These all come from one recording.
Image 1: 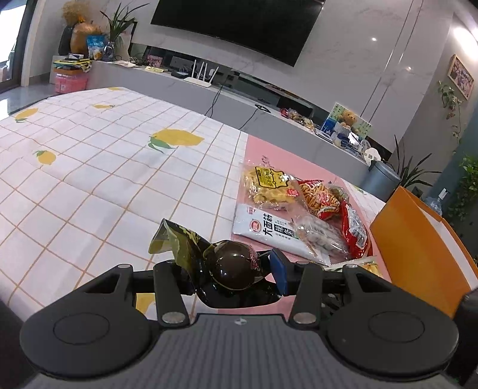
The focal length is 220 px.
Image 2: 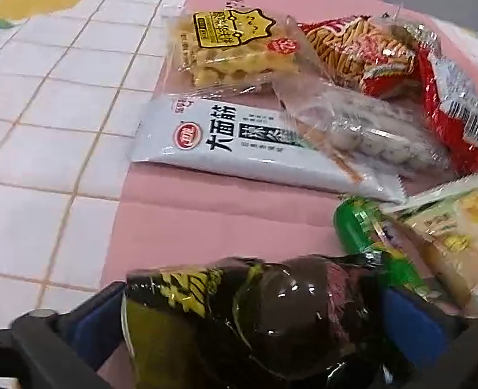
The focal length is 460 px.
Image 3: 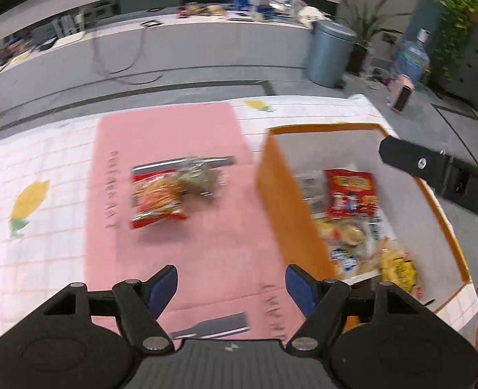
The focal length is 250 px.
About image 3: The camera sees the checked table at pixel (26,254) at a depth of 29.9 centimetres.
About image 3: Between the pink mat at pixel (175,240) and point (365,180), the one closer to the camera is the pink mat at pixel (175,240).
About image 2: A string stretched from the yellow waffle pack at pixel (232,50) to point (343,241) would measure 14.4 centimetres.
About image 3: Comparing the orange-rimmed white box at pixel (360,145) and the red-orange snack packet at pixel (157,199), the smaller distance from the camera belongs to the red-orange snack packet.
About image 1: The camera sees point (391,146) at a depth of 173.6 centimetres.
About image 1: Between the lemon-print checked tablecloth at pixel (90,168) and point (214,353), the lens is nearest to point (214,353).
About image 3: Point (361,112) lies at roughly 59.0 centimetres from the camera.
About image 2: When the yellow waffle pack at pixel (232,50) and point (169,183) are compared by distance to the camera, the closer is point (169,183).
